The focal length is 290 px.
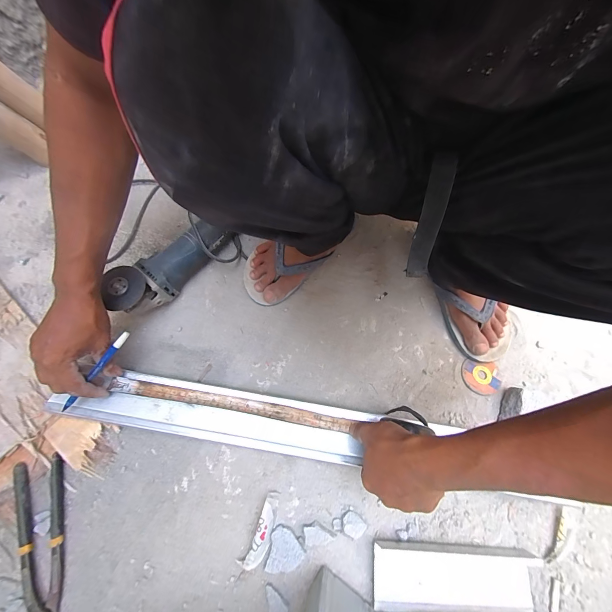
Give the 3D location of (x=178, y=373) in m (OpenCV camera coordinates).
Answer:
(-0.209, 0.110, 0.480)

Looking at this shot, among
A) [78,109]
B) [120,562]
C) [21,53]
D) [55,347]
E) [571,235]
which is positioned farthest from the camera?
[21,53]

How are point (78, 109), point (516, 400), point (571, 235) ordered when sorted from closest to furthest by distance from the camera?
point (571, 235) → point (78, 109) → point (516, 400)

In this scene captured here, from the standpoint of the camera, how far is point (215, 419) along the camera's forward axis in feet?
1.369

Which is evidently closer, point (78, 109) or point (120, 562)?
point (78, 109)

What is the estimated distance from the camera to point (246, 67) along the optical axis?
123 mm

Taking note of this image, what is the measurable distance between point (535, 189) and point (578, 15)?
0.114 m

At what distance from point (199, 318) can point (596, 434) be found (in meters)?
0.498

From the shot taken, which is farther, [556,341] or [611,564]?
[556,341]

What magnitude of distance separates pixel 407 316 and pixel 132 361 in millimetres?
482

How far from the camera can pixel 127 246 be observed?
22.10 inches

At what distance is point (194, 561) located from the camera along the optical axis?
39.7cm

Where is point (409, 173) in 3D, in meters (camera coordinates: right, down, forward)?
(0.114, -0.146, 0.322)

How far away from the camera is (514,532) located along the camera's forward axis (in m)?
0.423

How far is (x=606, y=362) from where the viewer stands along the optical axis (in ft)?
1.689

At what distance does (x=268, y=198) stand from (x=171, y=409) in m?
0.364

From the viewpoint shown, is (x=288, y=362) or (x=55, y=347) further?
(x=288, y=362)

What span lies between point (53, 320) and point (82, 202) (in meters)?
0.157

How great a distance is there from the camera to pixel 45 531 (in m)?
0.405

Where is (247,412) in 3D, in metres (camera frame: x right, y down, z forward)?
(-0.084, 0.155, 0.426)

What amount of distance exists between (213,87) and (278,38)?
0.113 feet

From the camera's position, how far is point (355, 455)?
40.8 centimetres

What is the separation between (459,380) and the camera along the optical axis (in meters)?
0.496
